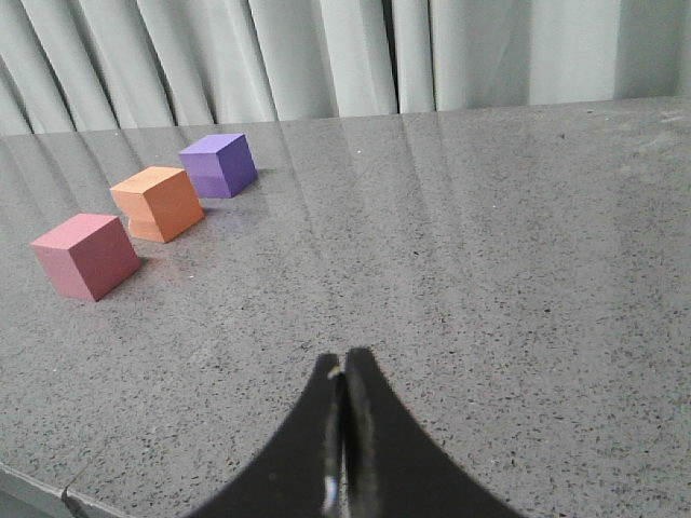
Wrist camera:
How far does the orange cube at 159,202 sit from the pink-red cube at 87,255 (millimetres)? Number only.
100
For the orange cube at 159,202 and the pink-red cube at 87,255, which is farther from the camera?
orange cube
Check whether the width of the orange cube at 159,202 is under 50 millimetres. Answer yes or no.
No.
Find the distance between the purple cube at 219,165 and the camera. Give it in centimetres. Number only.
62
